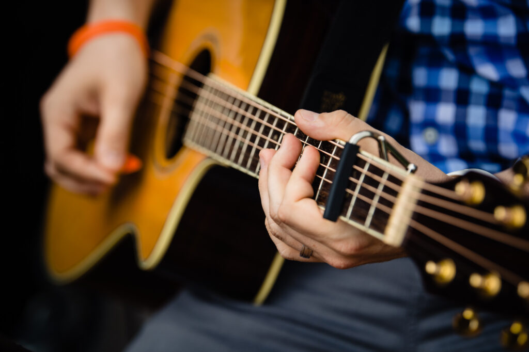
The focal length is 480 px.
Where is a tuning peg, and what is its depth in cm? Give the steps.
Pixel: (441, 270)
Edge pixels: (424, 267), (455, 273)
Span in pixels = √((455 - 424)² + (273 - 267)²) = 32 px
Actual span ≈ 2.1 cm
Depth = focal length × actual span / span in pixels = 480 × 2.1 / 32 = 31.5 cm
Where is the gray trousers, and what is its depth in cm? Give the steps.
Pixel: (320, 314)
Edge pixels: (142, 327), (508, 322)
Span in pixels = √((508 - 142)² + (327 - 322)²) = 366 px
Actual span ≈ 46.1 cm
Depth = focal length × actual span / span in pixels = 480 × 46.1 / 366 = 60.5 cm
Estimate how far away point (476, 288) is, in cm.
30.7
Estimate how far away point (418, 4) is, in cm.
48.2
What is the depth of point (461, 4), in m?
0.47
